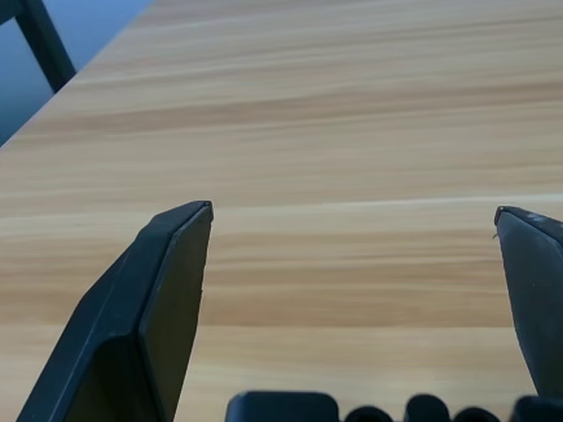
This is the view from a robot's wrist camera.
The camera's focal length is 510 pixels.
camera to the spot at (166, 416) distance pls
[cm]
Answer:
9.1 centimeters
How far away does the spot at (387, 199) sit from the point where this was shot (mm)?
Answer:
282 millimeters
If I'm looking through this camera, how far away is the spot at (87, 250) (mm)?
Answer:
307 millimeters
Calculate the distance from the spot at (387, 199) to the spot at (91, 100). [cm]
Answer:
32.0 centimeters
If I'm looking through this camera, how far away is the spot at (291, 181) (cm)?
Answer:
31.3 centimeters
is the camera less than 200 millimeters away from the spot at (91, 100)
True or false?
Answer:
False
